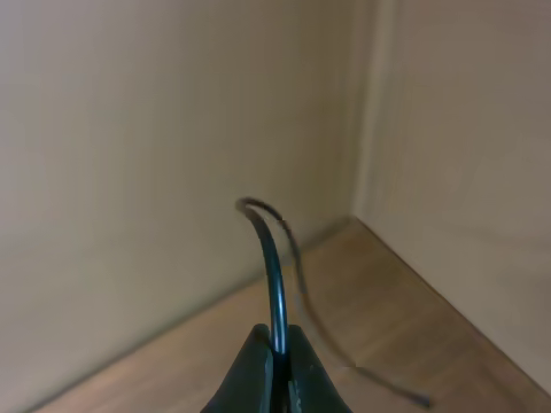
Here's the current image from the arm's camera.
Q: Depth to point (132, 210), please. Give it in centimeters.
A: 40.0 centimeters
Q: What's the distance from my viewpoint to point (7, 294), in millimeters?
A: 377 millimeters
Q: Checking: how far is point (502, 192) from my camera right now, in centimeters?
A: 39.9 centimeters
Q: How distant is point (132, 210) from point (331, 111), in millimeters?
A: 270 millimeters
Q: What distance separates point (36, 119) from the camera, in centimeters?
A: 29.6 centimeters
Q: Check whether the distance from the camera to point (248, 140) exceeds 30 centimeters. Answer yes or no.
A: yes
